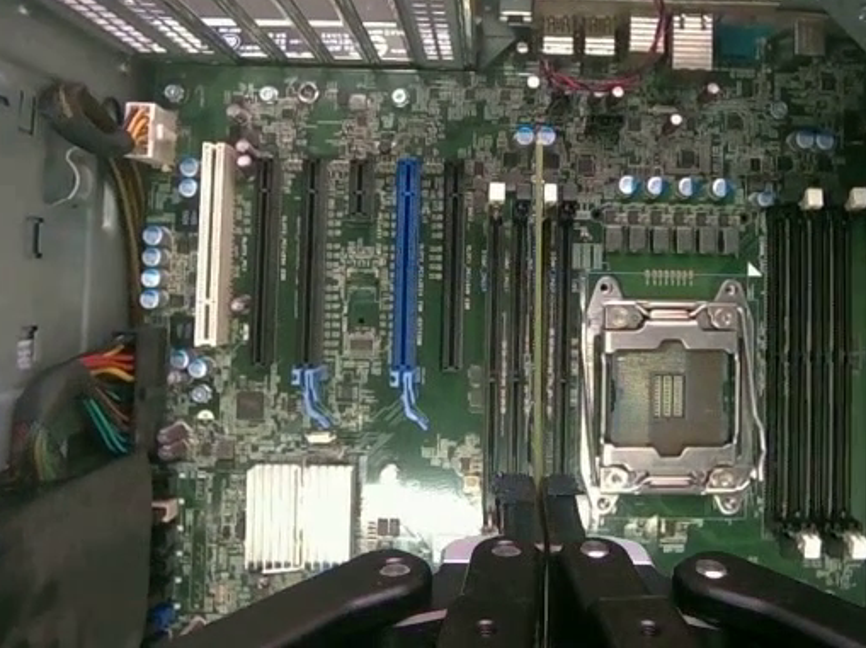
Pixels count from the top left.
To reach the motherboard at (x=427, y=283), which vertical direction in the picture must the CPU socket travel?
Up.
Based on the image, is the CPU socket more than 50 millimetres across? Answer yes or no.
Yes.
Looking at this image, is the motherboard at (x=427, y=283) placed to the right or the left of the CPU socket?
Left.
